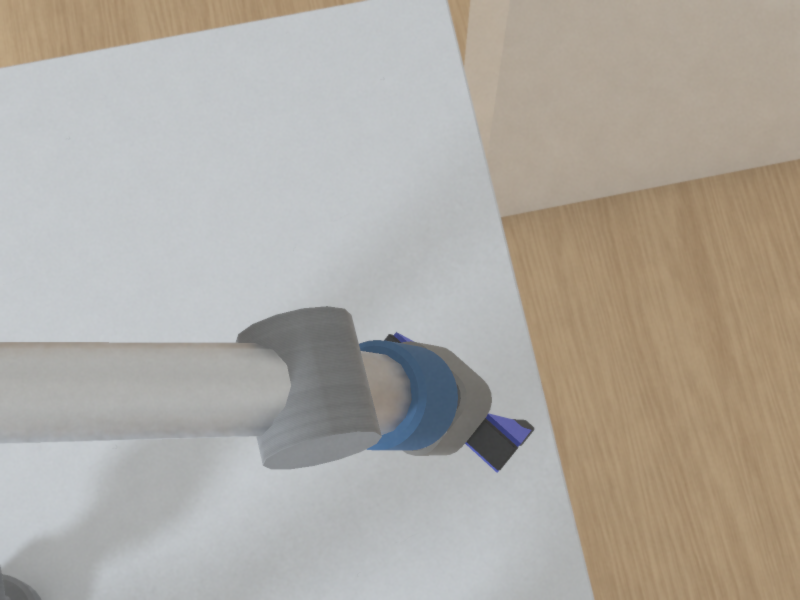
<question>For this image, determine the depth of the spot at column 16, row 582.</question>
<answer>approximately 1.15 m</answer>
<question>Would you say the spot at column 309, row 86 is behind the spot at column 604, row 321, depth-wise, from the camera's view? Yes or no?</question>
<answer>no</answer>
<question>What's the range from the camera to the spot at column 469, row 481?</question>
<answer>approximately 1.20 m</answer>
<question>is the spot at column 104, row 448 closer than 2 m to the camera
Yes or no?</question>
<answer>yes</answer>
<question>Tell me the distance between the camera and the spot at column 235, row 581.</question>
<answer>approximately 1.18 m</answer>
